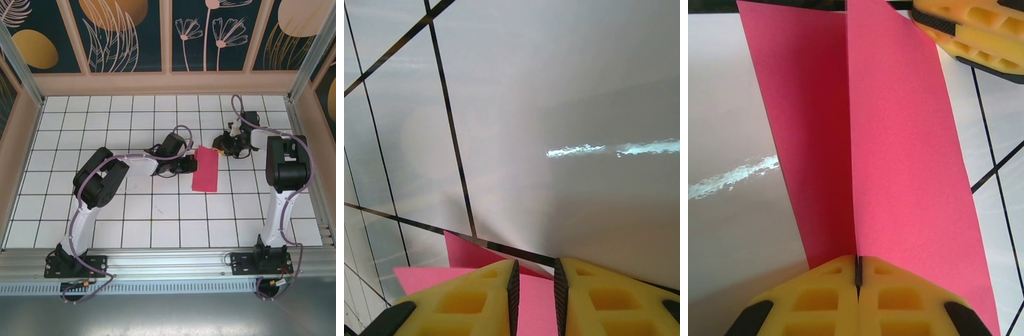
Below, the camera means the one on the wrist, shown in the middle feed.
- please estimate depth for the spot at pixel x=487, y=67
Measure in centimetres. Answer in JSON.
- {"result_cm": 9.9}
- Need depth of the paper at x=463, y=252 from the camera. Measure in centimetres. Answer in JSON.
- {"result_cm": 13.9}
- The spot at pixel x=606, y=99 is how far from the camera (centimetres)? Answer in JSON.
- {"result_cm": 6.8}
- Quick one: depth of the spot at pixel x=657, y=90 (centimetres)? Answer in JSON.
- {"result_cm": 5.9}
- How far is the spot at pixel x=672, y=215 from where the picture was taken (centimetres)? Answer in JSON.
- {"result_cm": 6.2}
